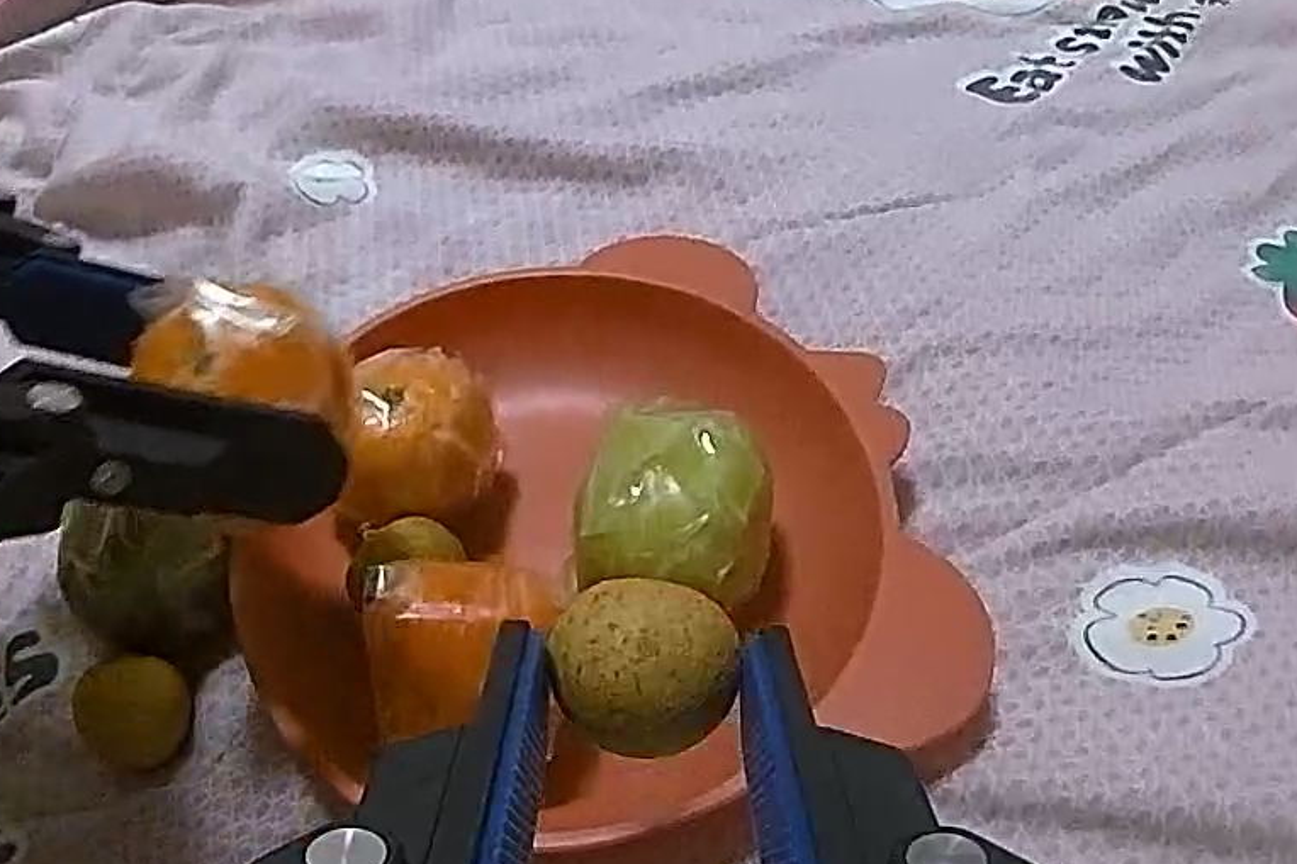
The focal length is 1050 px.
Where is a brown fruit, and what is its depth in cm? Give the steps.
Location: (647, 664)
Edge pixels: (643, 577), (643, 759)
Size in pixels = 759 - 577 = 182 px
Actual size ≈ 2.3 cm
Depth = focal length × actual size / size in pixels = 1050 × 2.3 / 182 = 13.3 cm
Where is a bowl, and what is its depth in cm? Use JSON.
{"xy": [876, 508], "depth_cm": 19.9}
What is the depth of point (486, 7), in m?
0.392
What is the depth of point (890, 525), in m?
0.195
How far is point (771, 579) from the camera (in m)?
0.205
